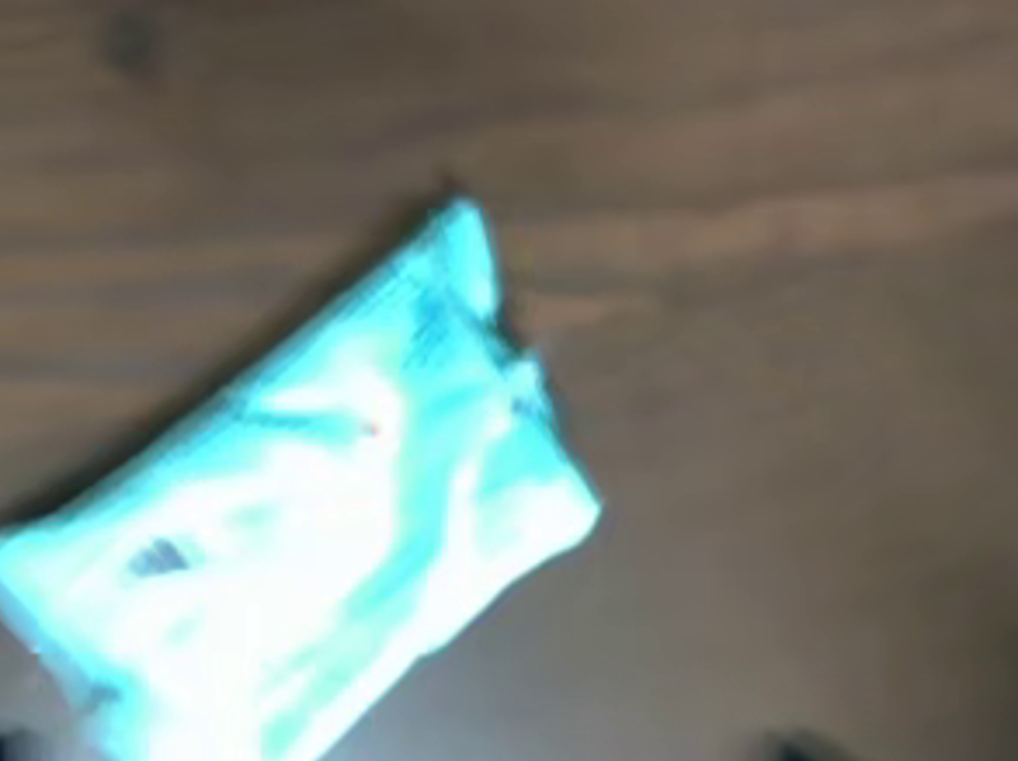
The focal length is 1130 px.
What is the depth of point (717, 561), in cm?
27.9
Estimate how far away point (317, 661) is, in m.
0.244
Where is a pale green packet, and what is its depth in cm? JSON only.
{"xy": [283, 557], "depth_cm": 24.2}
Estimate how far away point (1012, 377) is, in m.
0.292
